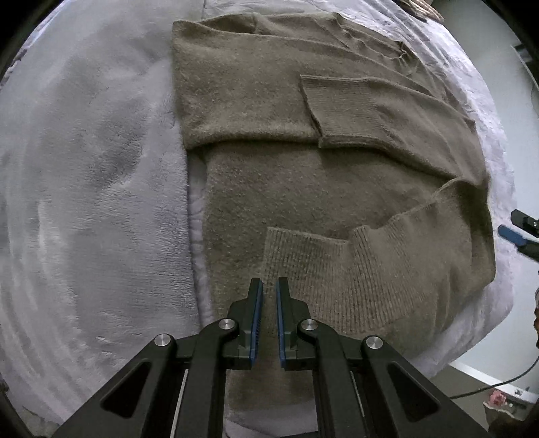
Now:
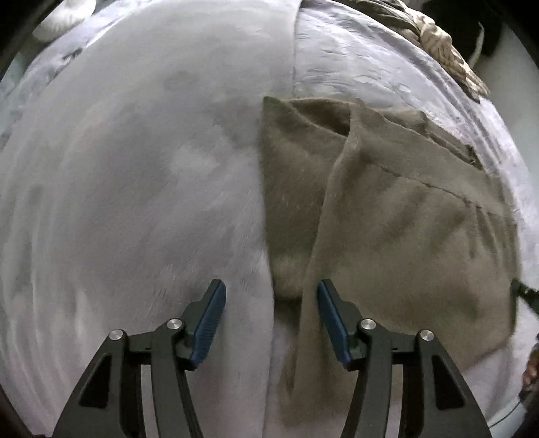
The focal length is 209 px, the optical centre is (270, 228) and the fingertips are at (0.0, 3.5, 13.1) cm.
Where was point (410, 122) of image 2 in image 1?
[320, 20]
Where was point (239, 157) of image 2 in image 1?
[155, 63]
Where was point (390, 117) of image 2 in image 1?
[297, 17]
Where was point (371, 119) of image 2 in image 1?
[277, 22]
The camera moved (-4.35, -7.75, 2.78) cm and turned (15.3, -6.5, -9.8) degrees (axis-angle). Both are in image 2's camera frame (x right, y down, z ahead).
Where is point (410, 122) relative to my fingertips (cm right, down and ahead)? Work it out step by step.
Match in image 1: (320, 20)
Lens distortion: too large to triangulate
Estimated depth ≈ 18.4 cm
Right of the camera ≈ 16.8 cm
Down from the camera ≈ -12.7 cm
From the fingertips = (right, down, depth) - fingertips = (16.8, -12.7, 18.4) - (0.0, 3.5, 13.1) = (16.8, -16.2, 5.3) cm
Would the fingertips close on that exact spot? no
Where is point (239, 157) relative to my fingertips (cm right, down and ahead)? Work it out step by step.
Match in image 1: (155, 63)
Lens distortion: too large to triangulate
Estimated depth ≈ 14.8 cm
Right of the camera ≈ -2.3 cm
Down from the camera ≈ -5.3 cm
From the fingertips = (right, down, depth) - fingertips = (-2.3, -5.3, 14.8) - (0.0, 3.5, 13.1) = (-2.3, -8.8, 1.7) cm
Would the fingertips close on that exact spot? no
